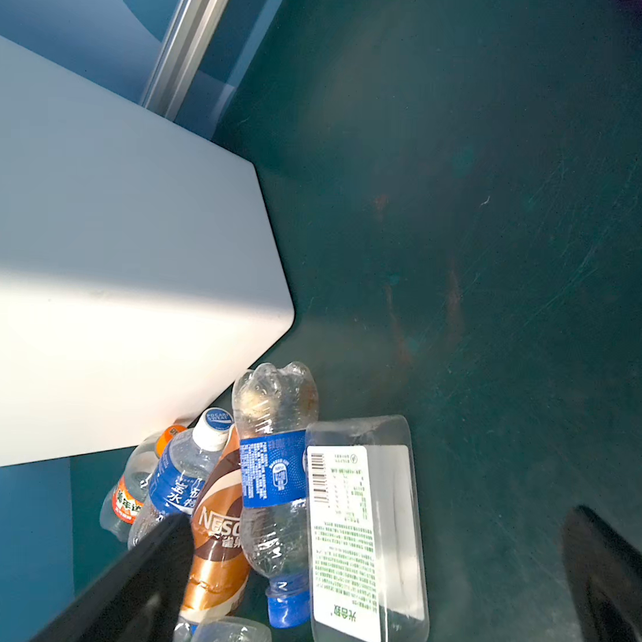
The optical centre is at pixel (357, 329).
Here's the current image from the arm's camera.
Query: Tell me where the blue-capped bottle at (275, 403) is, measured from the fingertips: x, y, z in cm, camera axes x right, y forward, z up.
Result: -6.0, 17.5, -0.8
